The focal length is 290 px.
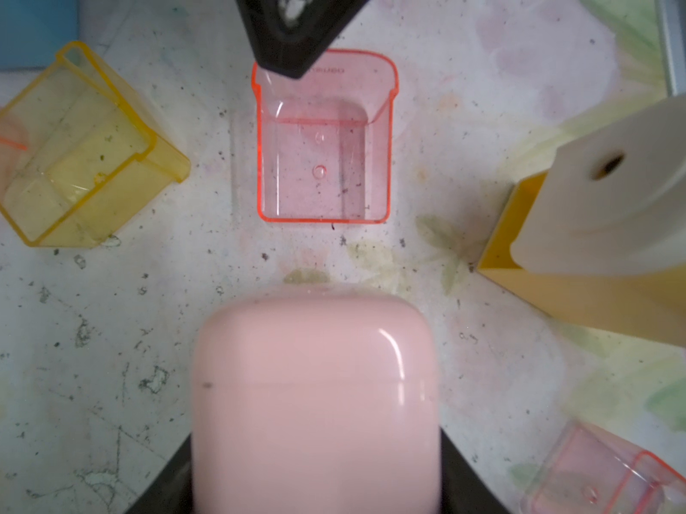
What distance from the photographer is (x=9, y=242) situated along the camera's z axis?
118 millimetres

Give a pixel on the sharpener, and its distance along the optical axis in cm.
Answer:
(315, 392), 5.6 cm

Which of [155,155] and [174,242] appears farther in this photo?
[174,242]

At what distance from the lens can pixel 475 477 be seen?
6.6 centimetres

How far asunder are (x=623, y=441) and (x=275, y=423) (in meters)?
0.18

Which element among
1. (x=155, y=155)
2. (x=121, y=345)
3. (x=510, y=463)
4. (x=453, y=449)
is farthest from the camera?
(x=510, y=463)

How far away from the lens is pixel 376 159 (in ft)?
0.46

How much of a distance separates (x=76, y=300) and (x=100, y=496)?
0.08 metres

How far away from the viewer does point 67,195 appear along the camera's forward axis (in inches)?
4.78

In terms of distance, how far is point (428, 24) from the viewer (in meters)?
0.15

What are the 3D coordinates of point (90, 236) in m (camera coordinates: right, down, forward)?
(-0.107, -0.008, 0.113)

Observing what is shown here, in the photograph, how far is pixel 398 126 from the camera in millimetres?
144

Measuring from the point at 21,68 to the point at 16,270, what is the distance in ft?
0.29

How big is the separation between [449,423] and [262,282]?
10.8 cm

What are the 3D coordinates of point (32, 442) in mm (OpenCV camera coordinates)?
(-137, 77, 117)

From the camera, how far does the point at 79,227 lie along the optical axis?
103mm

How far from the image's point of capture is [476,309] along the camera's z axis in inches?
5.77

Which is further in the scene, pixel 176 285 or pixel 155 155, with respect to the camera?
pixel 176 285
